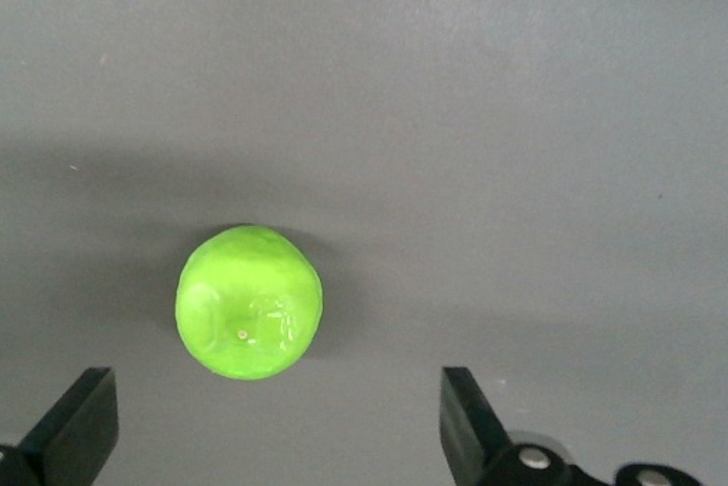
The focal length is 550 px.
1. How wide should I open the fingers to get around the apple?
2.9 inches
